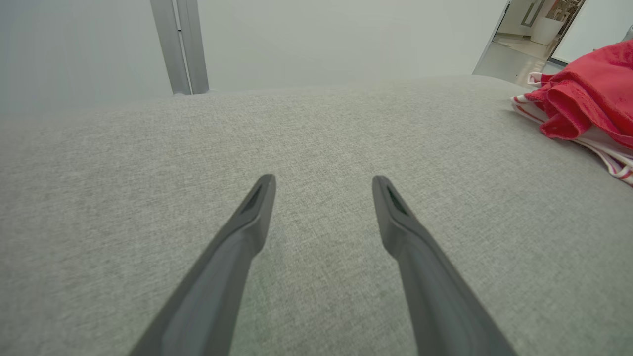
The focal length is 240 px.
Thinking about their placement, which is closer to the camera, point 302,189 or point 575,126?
point 302,189

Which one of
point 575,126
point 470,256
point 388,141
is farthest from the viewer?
point 575,126

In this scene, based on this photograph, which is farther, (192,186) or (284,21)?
(284,21)

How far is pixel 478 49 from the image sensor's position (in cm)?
86.5

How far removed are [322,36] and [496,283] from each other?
59.9cm

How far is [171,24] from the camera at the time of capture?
1.434 ft

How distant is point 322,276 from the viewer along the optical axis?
0.11 metres

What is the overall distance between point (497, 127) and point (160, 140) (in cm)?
32.0

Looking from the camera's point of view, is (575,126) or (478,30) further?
(478,30)

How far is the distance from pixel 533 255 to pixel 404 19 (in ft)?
2.30

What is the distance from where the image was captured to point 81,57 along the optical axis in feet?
1.32

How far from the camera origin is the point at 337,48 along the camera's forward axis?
2.013 feet

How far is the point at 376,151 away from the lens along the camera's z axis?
0.19 m

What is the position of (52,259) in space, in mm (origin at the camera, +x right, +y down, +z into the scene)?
(-115, 40, 98)

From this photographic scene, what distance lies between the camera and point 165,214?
4.84 inches

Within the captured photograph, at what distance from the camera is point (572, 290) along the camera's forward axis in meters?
0.12

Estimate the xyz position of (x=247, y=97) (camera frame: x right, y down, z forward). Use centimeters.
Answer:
(-7.4, -7.5, 25.7)

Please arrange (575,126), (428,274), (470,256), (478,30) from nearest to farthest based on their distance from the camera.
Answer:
(428,274) < (470,256) < (575,126) < (478,30)

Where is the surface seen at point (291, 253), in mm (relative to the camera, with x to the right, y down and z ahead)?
(-12, 41, 115)

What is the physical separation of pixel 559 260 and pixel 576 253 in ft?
0.06

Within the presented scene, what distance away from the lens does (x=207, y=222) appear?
0.400ft

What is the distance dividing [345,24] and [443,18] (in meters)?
0.34

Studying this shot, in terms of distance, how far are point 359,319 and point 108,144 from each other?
0.628 feet
